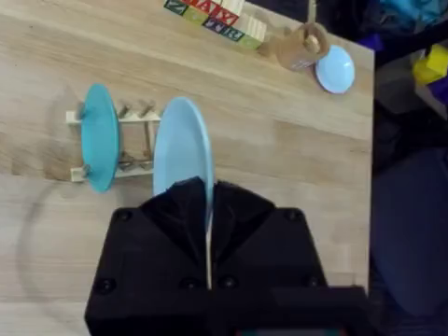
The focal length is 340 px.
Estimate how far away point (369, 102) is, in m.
0.619
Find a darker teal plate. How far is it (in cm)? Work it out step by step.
Position in the image: (99, 137)
Endpoints: (96, 84), (105, 191)
Apparent span = √((105 - 96)² + (191 - 84)²) = 107 px
Real span ≈ 11.0 cm
Distance from the camera = focal length · real span / apparent span = 340 · 11.0 / 107 = 35.0 cm
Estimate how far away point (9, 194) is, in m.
0.379
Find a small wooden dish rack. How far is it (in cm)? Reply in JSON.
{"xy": [135, 141], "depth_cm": 44.0}
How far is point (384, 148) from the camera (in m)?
1.774
